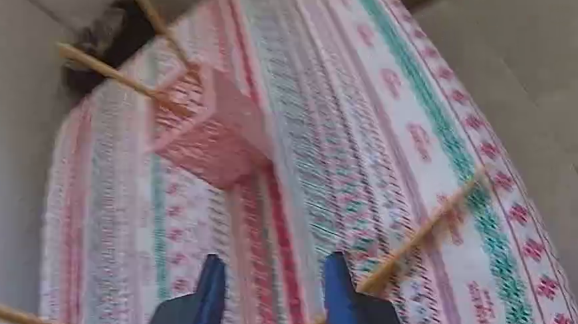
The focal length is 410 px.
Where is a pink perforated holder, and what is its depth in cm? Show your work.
Position in the image: (221, 143)
Edge pixels: (188, 171), (236, 85)
Size in pixels = sqrt((236 - 188)^2 + (171 - 85)^2) = 98 px
Actual size ≈ 9.0 cm
Distance from the camera = focal length * actual size / size in pixels = 410 * 9.0 / 98 = 37.7 cm
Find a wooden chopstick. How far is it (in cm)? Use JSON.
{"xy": [380, 275], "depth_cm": 28.6}
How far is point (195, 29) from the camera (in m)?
0.575
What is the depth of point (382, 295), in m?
0.282
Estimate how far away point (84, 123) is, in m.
0.652
